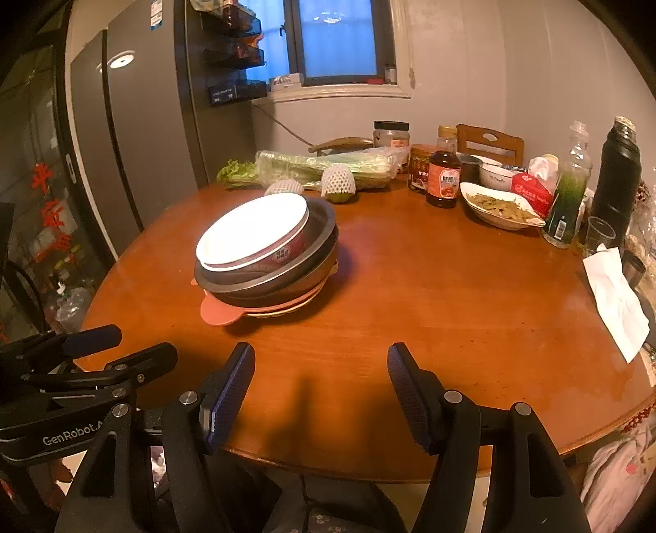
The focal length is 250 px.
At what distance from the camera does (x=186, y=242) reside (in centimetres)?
37.5

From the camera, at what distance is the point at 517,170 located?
1.785ft

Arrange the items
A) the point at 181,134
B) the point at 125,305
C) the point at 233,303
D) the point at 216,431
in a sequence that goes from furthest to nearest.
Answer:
1. the point at 181,134
2. the point at 125,305
3. the point at 233,303
4. the point at 216,431

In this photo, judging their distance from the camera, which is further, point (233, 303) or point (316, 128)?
point (316, 128)

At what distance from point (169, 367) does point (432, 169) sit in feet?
1.513

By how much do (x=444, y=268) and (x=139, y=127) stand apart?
1227mm

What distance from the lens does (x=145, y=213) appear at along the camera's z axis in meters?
1.026

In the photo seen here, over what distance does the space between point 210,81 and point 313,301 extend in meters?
1.170

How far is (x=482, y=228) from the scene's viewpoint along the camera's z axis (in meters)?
0.356

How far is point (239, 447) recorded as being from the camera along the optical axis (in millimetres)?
141

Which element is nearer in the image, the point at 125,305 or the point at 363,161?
the point at 125,305

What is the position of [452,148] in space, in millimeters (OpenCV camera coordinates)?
(224, -230, 357)

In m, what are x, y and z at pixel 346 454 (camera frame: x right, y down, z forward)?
(0.015, 0.114, 0.137)

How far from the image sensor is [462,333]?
204 millimetres

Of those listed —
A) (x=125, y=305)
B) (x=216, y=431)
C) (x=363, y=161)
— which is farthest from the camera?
(x=363, y=161)

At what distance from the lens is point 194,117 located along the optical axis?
0.769 metres

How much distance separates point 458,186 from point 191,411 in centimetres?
48.3

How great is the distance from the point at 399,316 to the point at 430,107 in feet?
4.715

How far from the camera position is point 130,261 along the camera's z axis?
0.347m

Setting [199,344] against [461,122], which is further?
[461,122]

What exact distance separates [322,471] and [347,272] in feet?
0.678

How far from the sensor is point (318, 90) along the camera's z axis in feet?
3.722

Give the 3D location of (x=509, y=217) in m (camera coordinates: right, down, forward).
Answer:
(0.328, -0.112, 0.349)
